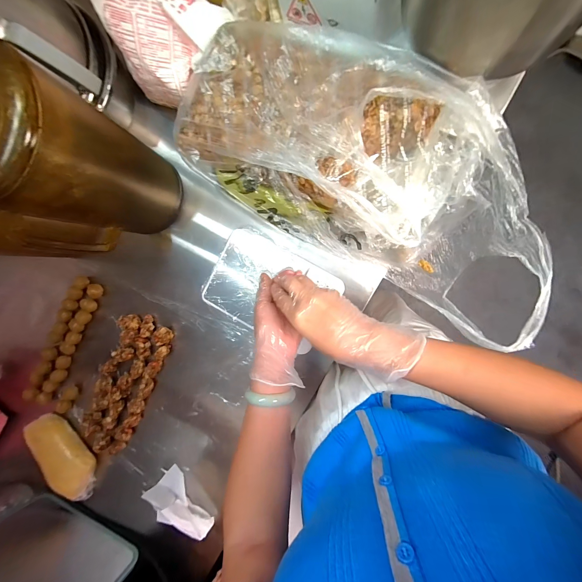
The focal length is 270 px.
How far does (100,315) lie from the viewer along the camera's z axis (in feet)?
1.989

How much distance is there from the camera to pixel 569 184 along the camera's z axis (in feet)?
4.655

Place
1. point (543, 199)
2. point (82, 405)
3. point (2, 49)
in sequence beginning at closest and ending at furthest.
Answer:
point (2, 49) → point (82, 405) → point (543, 199)

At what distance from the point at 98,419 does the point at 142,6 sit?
762 millimetres

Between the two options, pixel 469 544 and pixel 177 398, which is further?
pixel 177 398

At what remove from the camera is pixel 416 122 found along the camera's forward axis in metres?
0.360

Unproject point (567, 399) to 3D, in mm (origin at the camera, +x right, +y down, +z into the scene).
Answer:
(248, 97, 246)

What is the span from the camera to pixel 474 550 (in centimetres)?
16.3

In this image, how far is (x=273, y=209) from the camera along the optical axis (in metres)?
0.422

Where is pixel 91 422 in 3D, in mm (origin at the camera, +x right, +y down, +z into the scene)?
(-446, 292, 613)

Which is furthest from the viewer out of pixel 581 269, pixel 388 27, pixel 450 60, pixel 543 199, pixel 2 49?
pixel 543 199

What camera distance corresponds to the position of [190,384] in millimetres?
635

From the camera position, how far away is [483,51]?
32.3cm

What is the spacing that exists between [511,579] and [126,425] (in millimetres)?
656

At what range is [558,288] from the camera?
1.311 m

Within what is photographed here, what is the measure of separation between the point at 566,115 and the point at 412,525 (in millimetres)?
2000

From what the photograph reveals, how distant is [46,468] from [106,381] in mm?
239

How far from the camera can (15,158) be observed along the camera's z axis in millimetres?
283

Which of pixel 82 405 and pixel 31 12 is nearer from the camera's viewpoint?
pixel 31 12

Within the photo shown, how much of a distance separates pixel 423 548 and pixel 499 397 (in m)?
0.158

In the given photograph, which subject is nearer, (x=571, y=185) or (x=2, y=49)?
(x=2, y=49)

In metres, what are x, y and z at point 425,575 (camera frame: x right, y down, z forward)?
(0.080, 0.169, 0.164)

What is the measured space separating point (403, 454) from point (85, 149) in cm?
52.3
